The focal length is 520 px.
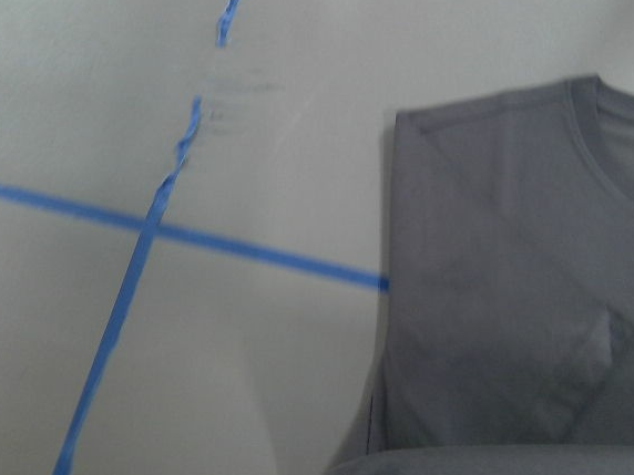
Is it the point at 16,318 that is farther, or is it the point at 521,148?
the point at 521,148

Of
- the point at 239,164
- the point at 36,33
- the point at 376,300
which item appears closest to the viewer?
the point at 376,300

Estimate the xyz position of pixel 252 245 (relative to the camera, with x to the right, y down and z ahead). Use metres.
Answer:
(-0.042, 0.005, 0.338)

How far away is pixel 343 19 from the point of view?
15.54 inches

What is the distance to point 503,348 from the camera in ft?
1.05

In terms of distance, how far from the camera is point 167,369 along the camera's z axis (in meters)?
0.31

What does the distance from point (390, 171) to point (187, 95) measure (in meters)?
0.15

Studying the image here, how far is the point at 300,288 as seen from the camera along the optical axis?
1.082 feet

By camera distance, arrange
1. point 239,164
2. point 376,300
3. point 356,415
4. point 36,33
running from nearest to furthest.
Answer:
point 356,415, point 376,300, point 239,164, point 36,33

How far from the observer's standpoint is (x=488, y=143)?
36.5 cm

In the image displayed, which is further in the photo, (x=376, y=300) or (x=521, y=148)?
(x=521, y=148)

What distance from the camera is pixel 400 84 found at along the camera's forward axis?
378 mm

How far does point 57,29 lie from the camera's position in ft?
1.26

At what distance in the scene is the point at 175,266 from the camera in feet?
1.09

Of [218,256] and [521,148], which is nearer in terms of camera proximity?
[218,256]

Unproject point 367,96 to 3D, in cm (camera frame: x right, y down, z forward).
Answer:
(3.7, -10.2, 37.4)

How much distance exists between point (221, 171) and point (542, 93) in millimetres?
241

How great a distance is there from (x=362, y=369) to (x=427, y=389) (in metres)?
0.04

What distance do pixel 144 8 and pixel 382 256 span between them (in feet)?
0.86

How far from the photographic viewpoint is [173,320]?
0.32m

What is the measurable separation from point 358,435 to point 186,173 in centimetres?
20.2

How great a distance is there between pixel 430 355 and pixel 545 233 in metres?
0.12

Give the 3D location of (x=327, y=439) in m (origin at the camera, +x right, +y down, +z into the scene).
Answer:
(0.006, 0.118, 0.302)
